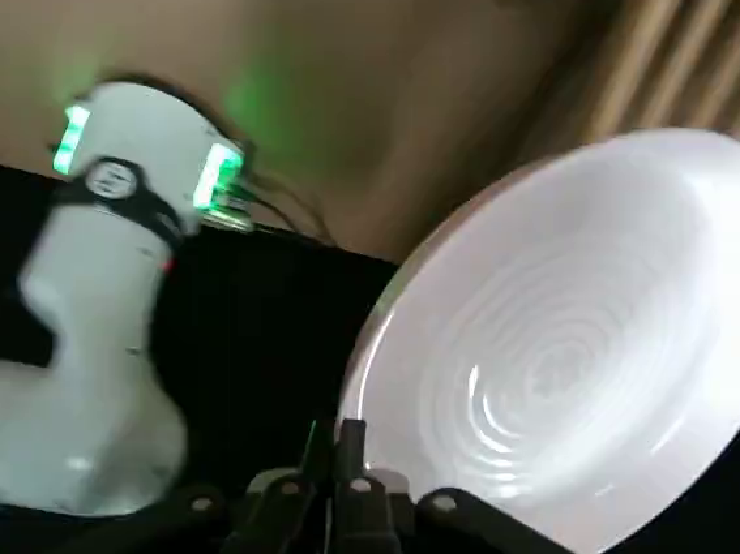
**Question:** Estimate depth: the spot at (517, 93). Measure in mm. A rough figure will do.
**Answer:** 452 millimeters

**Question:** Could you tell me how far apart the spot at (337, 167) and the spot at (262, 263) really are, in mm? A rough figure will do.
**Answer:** 199 millimeters

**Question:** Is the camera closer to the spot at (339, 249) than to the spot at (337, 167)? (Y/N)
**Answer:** N

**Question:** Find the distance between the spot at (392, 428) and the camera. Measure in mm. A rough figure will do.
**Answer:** 164 millimeters

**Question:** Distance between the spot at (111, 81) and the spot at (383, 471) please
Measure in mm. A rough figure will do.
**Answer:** 533 millimeters

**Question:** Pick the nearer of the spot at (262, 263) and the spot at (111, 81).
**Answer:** The spot at (111, 81)

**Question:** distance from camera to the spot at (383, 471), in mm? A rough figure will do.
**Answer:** 132 millimeters

